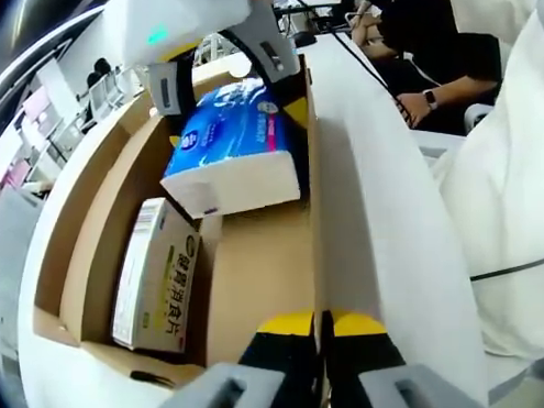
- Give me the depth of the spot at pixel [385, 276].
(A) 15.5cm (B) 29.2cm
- A
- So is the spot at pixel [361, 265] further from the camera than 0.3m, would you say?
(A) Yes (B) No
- B
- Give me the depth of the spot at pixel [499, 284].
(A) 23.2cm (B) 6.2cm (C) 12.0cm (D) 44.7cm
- C
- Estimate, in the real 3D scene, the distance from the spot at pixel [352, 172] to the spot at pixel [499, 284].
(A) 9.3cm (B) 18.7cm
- B
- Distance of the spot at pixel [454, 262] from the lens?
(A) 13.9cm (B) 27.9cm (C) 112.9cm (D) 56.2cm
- A
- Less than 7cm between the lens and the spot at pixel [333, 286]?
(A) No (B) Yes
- A
